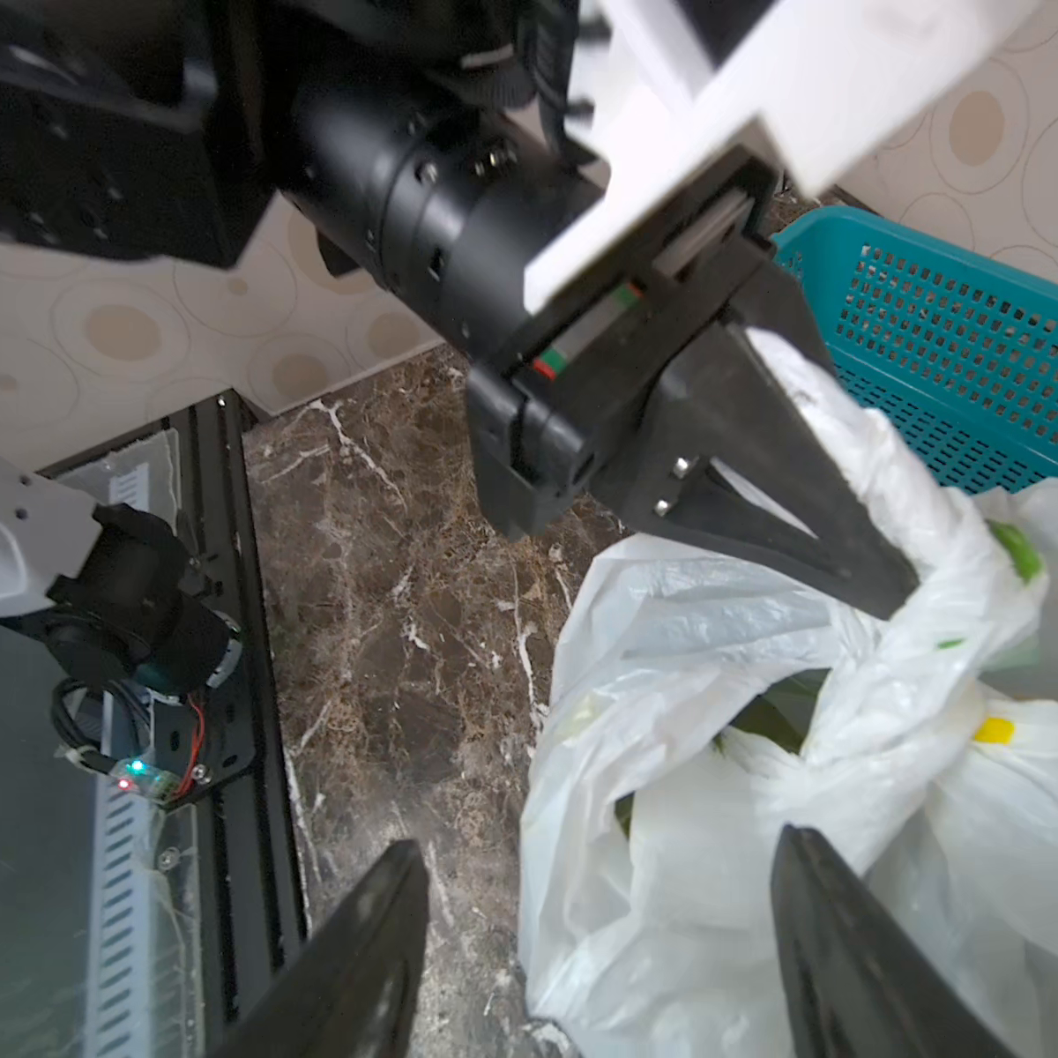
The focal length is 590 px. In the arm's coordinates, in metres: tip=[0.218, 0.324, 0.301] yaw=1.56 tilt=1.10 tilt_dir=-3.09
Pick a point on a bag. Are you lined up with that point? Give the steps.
Bag: pixel (646, 909)
Where the gripper would land if lowered straight down: (634, 903)
Gap right in the picture ≈ 0.002 m
Gap up in the picture ≈ -0.001 m
Picture right, in the arm's axes = (cos(yaw), sin(yaw)) = (cos(1.56), sin(1.56)) = (0.011, 1.000)
Picture up, in the arm's axes = (-sin(yaw), cos(yaw)) = (-1.000, 0.011)
Move = gap right × picture right + gap up × picture up = 0.002 × (0.011, 1.000) + (-0.001) × (-1.000, 0.011) = (0.001, 0.002) m
Target = tip + move = (0.218, 0.324) + (0.001, 0.002) = (0.219, 0.326) m
Distance to move = √(0.001² + 0.002²) = 0.002 m
Lined up (within 0.02 m)? 0.002 < 0.02, so yes
